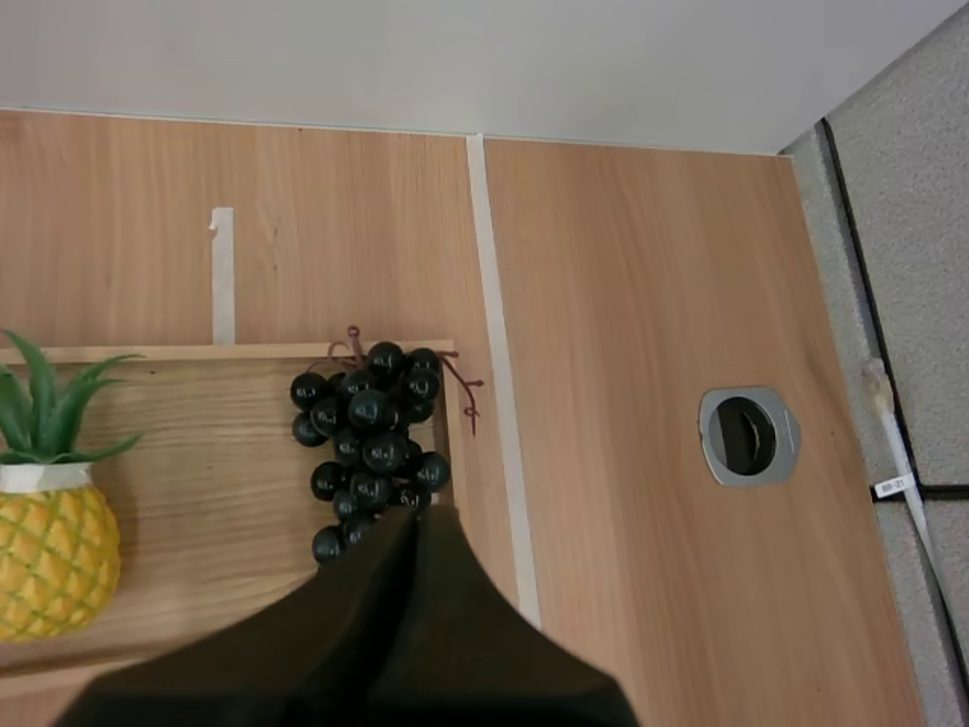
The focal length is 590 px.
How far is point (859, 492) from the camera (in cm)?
42.6
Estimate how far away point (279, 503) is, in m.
0.320
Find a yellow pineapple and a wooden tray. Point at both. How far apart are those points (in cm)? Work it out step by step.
Yellow pineapple: at (58, 529), depth: about 24.6 cm
Wooden tray: at (220, 515), depth: about 31.1 cm
Gap across the image: about 4.0 cm
Depth gap = 31.1 - 24.6 = 6.5 cm
Straight-line distance = sqrt(gap across the image^2 + depth gap^2) = sqrt(4.0^2 + 6.5^2) = 7.6 cm
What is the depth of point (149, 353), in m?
0.306
